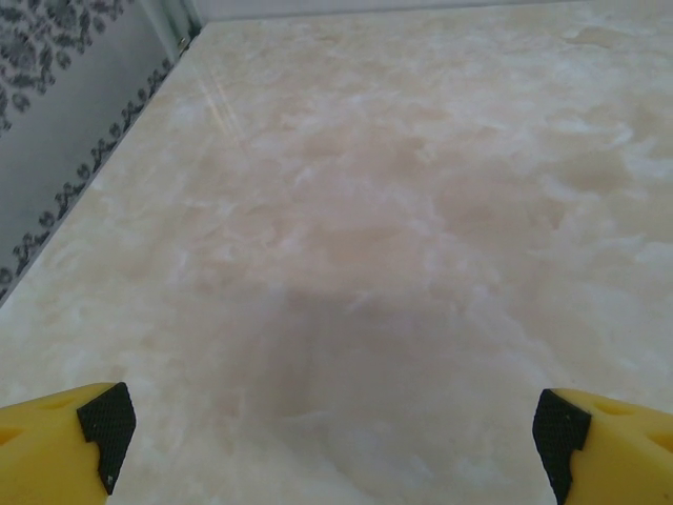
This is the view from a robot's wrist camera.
The range from the camera to the spot at pixel (x=107, y=275) is 10.5 inches.
Of the spot at pixel (x=78, y=337) and the spot at pixel (x=279, y=178), the shallower in depth is the spot at pixel (x=78, y=337).
The spot at pixel (x=594, y=59) lies at roughly 11.8 inches from the camera.
The spot at pixel (x=279, y=178) lies at a distance from the spot at pixel (x=297, y=136) of about 1.7 inches.
Between the spot at pixel (x=200, y=74) and the spot at pixel (x=297, y=136), the nearer to the camera turns out to be the spot at pixel (x=297, y=136).
